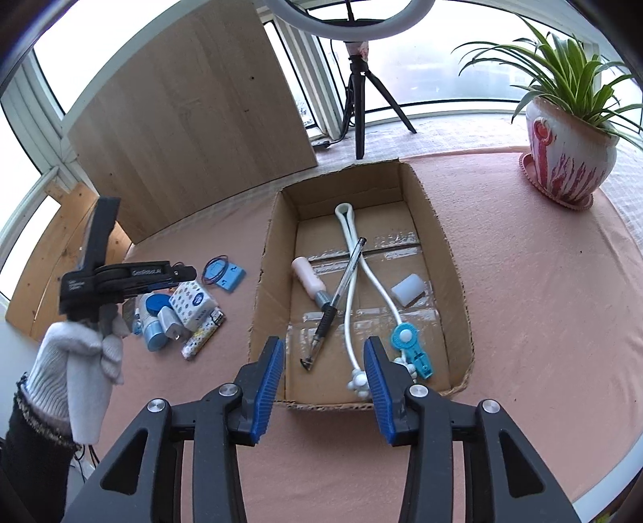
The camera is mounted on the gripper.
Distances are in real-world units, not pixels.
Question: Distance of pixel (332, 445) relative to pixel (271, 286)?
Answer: Close to 163 mm.

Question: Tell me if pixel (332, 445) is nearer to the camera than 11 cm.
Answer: No

